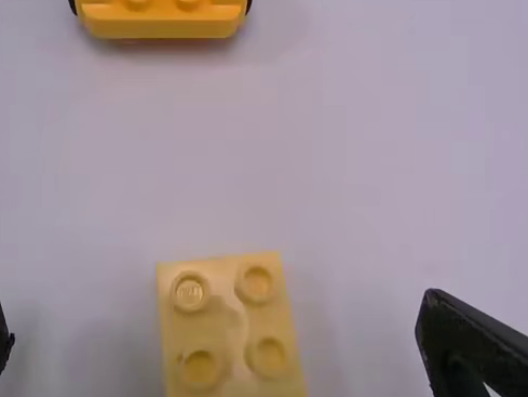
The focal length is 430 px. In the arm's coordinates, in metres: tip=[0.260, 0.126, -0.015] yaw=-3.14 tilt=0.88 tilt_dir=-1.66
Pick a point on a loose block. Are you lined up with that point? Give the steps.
Loose block: at (230, 335)
Where the gripper would land if lowered straight down: (210, 318)
Offset right in the picture ≈ 0.004 m
Offset up in the picture ≈ -0.004 m
Picture right, in the arm's axes = (cos(yaw), sin(yaw)) = (cos(-3.14), sin(-3.14)) = (-1.000, -0.002)
Picture up, in the arm's axes = (-sin(yaw), cos(yaw)) = (0.002, -1.000)
Move = offset right × picture right + offset up × picture up = 0.004 × (-1.000, -0.002) + (-0.004) × (0.002, -1.000) = (-0.004, 0.004) m
New position = tip + move = (0.260, 0.126) + (-0.004, 0.004) = (0.256, 0.130) m
Distance to move = √((-0.004)² + 0.004²) = 0.006 m
Lined up (within 0.02 m)? 0.006 < 0.02, so yes
